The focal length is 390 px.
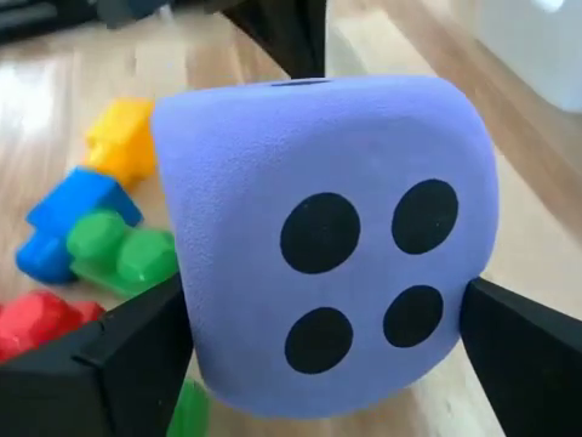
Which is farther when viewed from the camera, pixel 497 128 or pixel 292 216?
pixel 497 128

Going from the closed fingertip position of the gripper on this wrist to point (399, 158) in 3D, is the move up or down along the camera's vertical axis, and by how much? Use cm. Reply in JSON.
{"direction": "up", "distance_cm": 3.1}

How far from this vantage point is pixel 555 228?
7.37 inches

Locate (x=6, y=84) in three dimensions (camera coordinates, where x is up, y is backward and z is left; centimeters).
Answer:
(11.9, -34.9, 25.4)

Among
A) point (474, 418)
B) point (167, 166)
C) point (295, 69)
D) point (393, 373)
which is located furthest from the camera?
point (295, 69)

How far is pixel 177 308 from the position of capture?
87 mm

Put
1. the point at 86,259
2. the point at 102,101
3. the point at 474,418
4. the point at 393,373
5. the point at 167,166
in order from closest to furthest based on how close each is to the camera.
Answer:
1. the point at 167,166
2. the point at 393,373
3. the point at 474,418
4. the point at 86,259
5. the point at 102,101

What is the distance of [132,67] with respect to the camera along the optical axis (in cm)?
33.8

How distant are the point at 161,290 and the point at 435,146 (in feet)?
0.224

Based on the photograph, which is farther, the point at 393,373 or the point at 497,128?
the point at 497,128

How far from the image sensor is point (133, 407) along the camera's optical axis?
0.229 feet

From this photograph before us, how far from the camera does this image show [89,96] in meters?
0.318

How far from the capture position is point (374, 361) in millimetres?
95

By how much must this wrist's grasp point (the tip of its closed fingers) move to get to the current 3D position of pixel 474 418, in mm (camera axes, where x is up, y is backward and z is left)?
(-55, -35, -57)

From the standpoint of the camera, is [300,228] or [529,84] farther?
[529,84]

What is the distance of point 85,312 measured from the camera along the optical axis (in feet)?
0.557

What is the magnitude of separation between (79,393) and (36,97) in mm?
351

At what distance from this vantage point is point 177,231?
2.98 inches

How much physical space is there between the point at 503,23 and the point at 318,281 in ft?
0.848

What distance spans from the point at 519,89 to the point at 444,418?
0.692 ft

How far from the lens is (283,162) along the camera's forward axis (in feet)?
0.237

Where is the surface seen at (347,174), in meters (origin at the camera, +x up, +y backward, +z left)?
(0.009, -0.077, -0.011)

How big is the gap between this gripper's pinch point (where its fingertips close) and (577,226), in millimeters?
149

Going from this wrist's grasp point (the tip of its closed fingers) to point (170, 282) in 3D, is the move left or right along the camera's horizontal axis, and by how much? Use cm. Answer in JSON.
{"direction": "left", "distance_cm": 4.0}

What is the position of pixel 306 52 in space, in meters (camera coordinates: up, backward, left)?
(0.095, -0.226, -0.009)

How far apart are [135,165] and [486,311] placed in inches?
8.34

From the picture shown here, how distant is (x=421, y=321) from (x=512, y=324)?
21 mm
